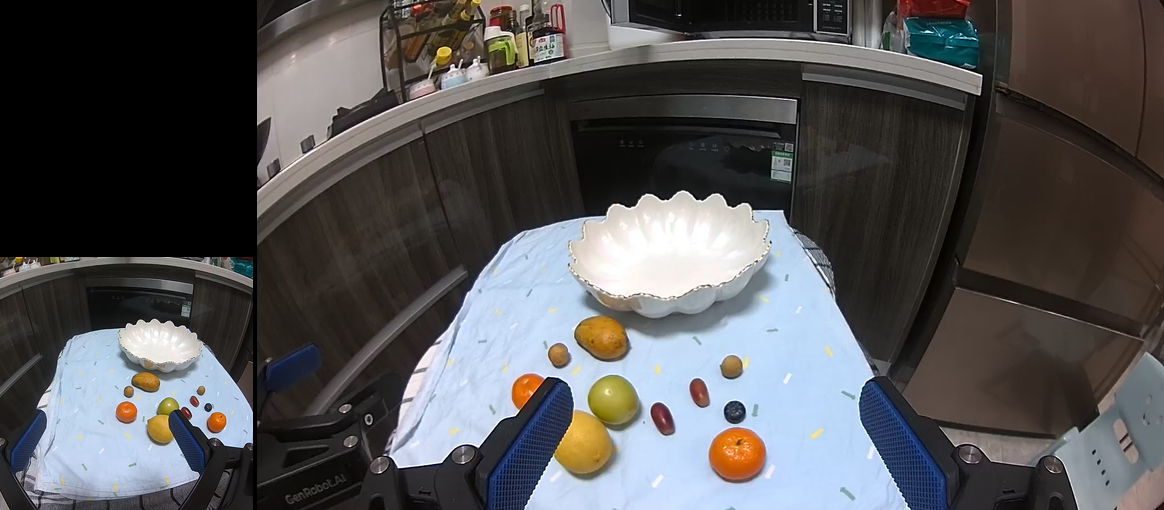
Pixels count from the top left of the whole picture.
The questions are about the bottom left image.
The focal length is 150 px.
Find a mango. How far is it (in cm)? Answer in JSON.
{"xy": [145, 382], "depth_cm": 36.4}
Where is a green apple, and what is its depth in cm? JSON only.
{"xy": [168, 406], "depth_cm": 28.6}
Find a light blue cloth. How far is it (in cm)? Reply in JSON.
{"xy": [99, 446], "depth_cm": 27.1}
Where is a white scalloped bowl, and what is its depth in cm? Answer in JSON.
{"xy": [160, 345], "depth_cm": 52.8}
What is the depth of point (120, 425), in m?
0.30
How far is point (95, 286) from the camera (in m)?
0.75
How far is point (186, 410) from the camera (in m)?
0.30
